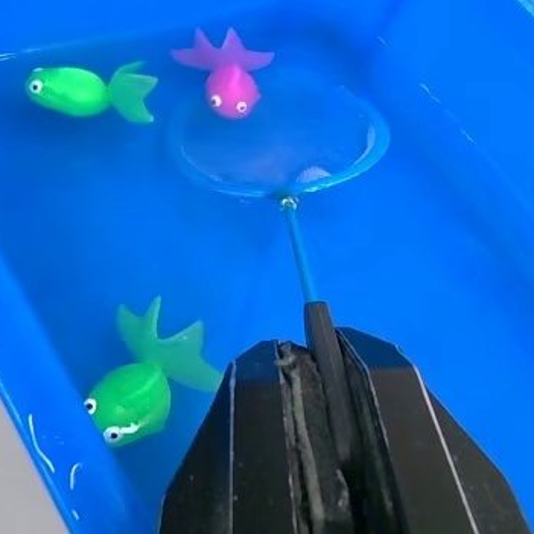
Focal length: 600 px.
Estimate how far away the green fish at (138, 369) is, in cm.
15.3
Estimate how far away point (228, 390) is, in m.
0.07
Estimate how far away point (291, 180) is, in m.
0.19
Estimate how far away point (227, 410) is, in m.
0.07
